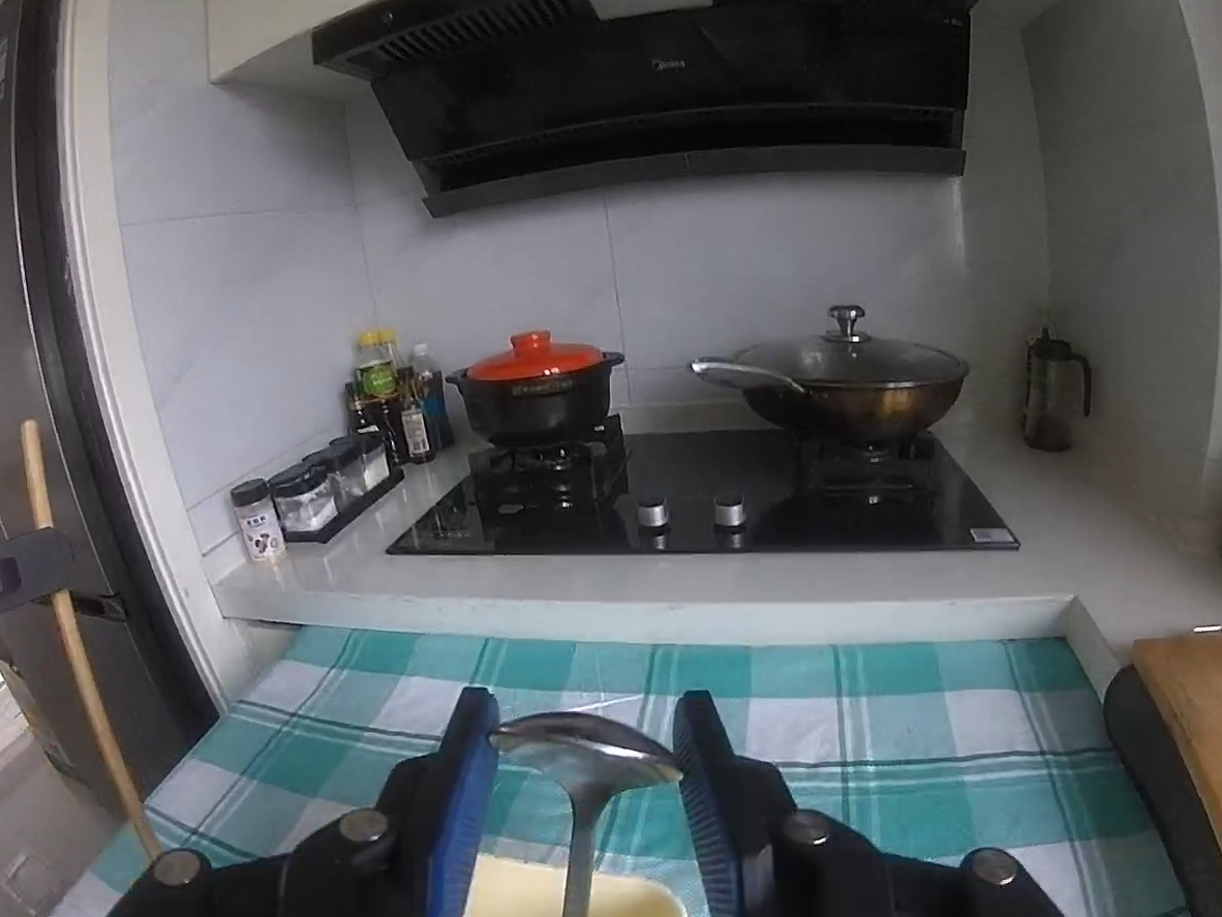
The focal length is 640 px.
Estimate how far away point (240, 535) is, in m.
0.822
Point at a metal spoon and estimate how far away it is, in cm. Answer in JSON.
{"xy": [596, 757], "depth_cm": 11.2}
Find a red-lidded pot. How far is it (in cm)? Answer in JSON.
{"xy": [544, 392], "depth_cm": 79.5}
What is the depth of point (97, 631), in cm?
83.7
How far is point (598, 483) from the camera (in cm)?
85.1
